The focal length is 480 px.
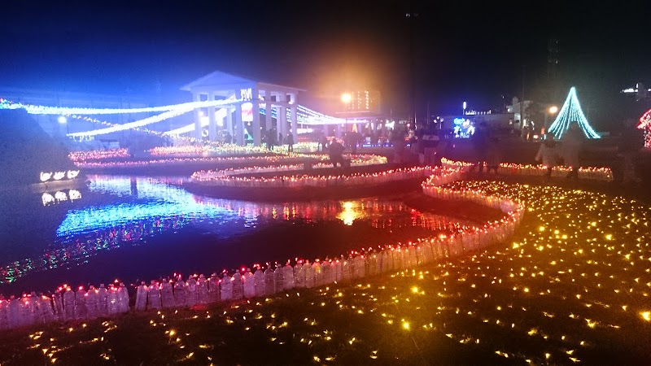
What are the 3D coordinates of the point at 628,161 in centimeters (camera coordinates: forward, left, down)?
(1523, -958, -68)

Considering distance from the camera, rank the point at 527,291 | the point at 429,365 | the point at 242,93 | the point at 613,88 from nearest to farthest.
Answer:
the point at 429,365
the point at 527,291
the point at 242,93
the point at 613,88

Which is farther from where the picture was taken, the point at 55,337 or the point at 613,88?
the point at 613,88

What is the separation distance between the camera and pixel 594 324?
16.0ft

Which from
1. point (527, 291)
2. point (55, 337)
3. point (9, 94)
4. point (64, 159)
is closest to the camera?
point (55, 337)

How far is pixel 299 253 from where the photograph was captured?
816cm

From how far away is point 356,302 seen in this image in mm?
5801

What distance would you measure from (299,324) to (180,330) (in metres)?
1.25

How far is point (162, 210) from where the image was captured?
1252cm

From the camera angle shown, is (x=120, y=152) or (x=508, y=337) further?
(x=120, y=152)

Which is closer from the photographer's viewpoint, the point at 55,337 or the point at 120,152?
the point at 55,337

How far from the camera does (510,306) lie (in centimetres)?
550

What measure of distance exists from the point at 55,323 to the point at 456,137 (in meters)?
56.6

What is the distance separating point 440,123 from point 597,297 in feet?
209

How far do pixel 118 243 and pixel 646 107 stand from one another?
48.1 meters

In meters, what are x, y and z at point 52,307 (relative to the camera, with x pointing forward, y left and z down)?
(5.51, 3.12, 1.43)

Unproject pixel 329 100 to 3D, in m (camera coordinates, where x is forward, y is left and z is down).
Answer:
(69.19, -0.64, -11.86)

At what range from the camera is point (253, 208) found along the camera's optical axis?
1280cm

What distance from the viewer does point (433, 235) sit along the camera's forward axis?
950cm

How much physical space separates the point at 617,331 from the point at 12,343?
19.9 ft

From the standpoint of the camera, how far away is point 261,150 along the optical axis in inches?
1382

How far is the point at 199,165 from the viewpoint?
27016 mm

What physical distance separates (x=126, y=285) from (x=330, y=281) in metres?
2.82
